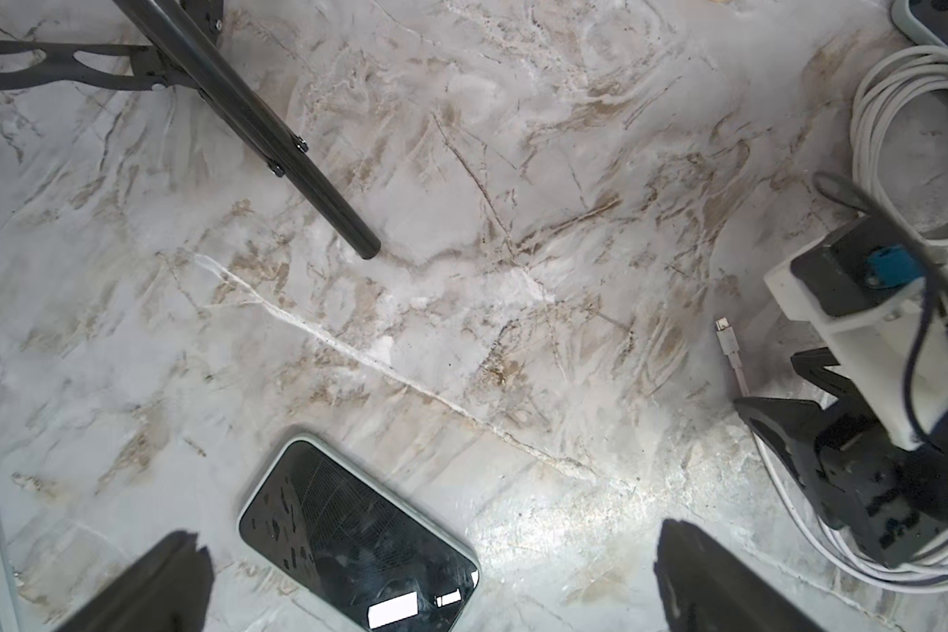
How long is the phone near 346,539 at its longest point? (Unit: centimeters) Roughly 14.8 centimeters.
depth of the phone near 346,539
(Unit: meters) About 0.292 meters.
